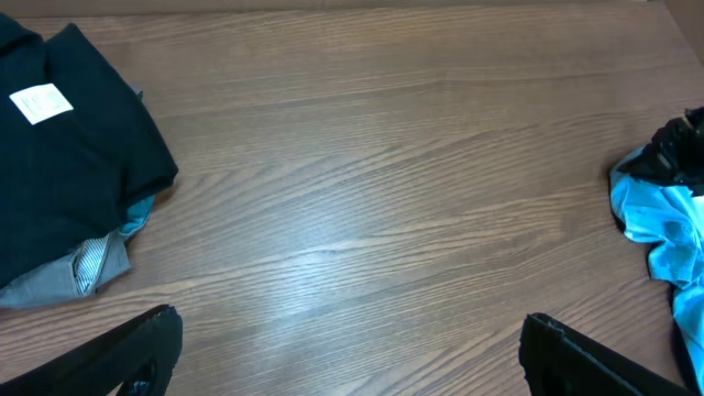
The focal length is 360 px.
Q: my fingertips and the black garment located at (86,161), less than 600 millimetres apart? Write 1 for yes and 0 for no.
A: 1
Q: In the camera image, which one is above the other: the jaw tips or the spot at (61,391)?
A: the jaw tips
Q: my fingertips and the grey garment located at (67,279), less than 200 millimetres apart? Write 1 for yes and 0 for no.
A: 0
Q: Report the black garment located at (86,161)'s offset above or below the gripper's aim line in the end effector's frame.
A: down by 32 millimetres
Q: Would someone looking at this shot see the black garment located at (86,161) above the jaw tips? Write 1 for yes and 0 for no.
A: 1
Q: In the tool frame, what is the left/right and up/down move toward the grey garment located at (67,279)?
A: left by 249 millimetres, down by 127 millimetres
